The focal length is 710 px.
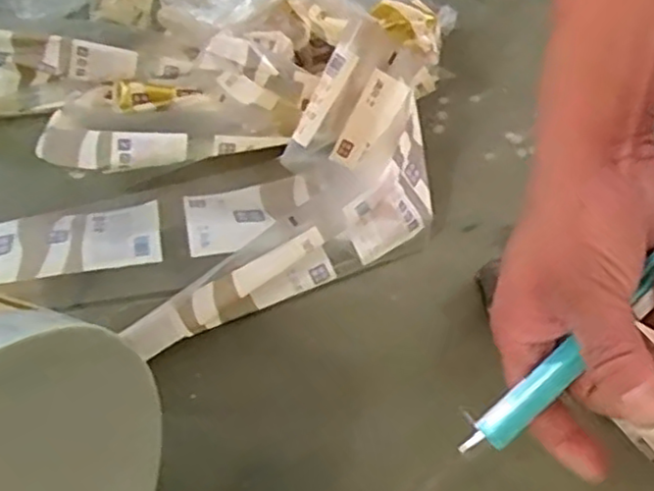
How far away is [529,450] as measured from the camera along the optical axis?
669 millimetres

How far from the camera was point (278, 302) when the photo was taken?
30.66 inches

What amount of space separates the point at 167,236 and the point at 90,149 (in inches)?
4.93

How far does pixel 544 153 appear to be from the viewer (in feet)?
0.99

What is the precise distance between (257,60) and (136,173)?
0.21 metres

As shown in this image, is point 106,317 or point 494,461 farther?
point 106,317

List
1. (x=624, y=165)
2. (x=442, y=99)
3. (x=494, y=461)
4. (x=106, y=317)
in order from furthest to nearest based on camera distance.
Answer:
(x=442, y=99), (x=106, y=317), (x=494, y=461), (x=624, y=165)

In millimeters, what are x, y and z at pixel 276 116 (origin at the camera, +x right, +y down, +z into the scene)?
(-63, -159, 875)

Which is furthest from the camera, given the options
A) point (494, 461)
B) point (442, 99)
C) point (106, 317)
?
point (442, 99)

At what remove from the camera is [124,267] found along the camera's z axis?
2.539ft

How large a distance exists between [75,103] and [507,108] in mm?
542

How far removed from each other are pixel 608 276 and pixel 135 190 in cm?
69.2

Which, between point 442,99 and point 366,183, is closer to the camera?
point 366,183

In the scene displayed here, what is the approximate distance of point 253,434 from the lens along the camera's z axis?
0.71m

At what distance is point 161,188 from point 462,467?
48.2 centimetres

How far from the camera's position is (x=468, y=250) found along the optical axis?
82.1 centimetres

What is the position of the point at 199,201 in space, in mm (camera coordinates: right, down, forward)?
(-153, -52, 858)

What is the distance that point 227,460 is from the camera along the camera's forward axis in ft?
2.26

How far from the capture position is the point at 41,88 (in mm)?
924

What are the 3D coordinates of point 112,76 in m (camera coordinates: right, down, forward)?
(-0.284, -0.224, 0.950)

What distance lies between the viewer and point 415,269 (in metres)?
0.81

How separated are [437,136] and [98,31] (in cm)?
45.8

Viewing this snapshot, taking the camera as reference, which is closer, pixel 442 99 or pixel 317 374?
pixel 317 374
